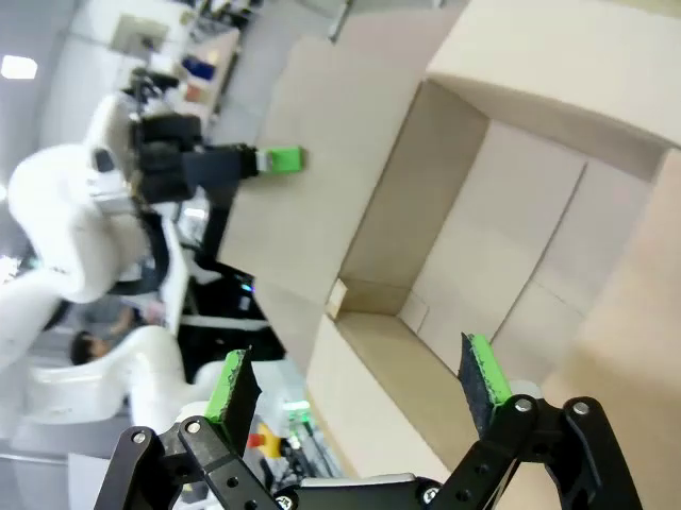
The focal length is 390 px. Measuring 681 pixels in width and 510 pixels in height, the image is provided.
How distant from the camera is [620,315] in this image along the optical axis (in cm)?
16.2

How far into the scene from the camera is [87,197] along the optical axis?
0.34 meters

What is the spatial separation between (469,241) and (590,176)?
0.461 ft

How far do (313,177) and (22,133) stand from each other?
4.91 m

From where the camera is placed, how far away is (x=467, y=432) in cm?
28.5

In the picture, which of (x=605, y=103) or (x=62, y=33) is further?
(x=62, y=33)

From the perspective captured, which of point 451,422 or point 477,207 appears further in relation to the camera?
point 477,207

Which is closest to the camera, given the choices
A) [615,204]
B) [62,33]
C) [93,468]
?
[615,204]

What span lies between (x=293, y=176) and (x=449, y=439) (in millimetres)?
266

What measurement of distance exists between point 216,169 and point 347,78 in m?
0.14

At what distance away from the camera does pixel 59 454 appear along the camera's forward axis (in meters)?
2.26

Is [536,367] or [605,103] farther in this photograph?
[536,367]

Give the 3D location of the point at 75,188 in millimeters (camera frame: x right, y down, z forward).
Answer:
(-277, -79, 332)

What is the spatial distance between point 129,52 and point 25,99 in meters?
1.67

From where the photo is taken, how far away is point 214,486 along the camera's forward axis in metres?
0.08

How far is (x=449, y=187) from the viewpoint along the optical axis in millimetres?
386

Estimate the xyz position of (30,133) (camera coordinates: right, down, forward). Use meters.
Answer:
(-3.838, -1.625, 3.474)

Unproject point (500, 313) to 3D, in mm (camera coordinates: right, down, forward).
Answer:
(149, 46, 339)

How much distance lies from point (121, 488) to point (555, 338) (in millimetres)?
320

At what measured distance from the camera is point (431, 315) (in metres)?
0.41

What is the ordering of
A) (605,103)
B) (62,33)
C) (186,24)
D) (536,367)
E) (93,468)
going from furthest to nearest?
(186,24), (62,33), (93,468), (536,367), (605,103)

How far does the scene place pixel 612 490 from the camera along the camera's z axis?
0.197 ft

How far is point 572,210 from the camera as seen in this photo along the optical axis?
28.8cm
